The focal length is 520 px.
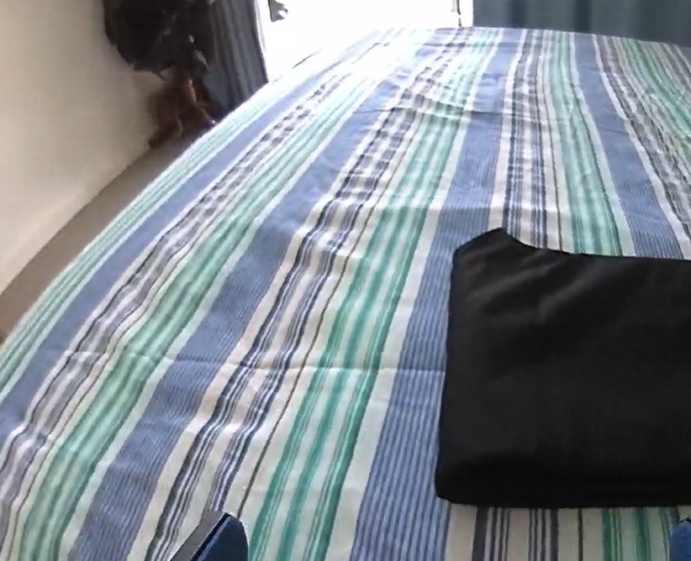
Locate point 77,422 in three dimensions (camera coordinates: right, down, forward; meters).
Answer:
(-0.239, 0.110, 0.400)

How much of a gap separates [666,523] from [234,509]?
0.265 meters

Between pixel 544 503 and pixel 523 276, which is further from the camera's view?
pixel 523 276

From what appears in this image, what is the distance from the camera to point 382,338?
41.0 cm

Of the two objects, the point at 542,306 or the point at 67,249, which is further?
the point at 67,249

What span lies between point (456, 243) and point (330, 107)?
536mm

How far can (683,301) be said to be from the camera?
31.8 cm

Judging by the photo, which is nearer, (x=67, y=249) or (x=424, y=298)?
(x=424, y=298)

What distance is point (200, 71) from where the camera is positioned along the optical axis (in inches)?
89.31

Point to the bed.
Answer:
(311, 285)

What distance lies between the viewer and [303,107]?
0.966m

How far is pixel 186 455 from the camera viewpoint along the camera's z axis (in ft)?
1.144

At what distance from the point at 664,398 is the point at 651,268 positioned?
136 millimetres

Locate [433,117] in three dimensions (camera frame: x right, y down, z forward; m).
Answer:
(0.133, -0.272, 0.821)

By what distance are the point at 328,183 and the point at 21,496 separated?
498mm

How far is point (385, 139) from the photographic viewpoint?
0.759m

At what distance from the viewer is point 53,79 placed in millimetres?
1849

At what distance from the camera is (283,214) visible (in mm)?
616
